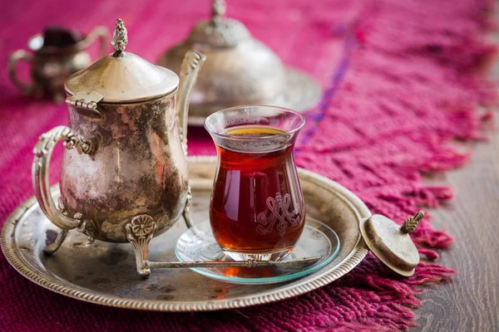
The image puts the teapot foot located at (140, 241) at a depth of 60.0 cm.
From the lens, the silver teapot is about 59.2 cm away.
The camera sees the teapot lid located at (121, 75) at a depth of 58.2 cm.
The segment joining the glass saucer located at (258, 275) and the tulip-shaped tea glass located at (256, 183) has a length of 5.5 cm.
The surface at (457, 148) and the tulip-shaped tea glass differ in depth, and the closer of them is the tulip-shaped tea glass.
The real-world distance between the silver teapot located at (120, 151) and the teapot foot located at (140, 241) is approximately 5.6 cm.
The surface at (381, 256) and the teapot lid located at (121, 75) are 18.9 cm apart.
